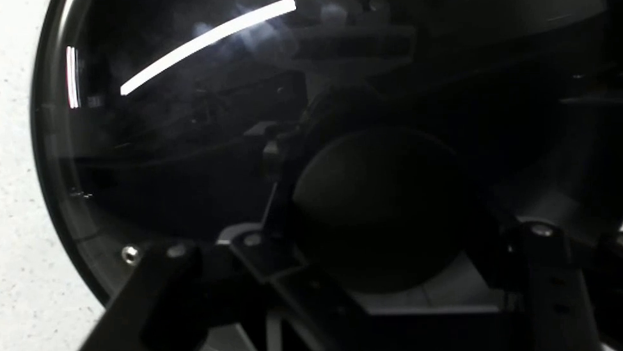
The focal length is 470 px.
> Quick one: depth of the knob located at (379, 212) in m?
0.146
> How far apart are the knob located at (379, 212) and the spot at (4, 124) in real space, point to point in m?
0.226
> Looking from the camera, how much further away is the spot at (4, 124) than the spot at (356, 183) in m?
0.109
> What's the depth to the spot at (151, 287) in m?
0.101
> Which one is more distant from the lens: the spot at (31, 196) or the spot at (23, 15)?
spot at (31, 196)
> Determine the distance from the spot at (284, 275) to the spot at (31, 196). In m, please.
0.235
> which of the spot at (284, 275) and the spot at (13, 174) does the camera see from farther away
spot at (13, 174)
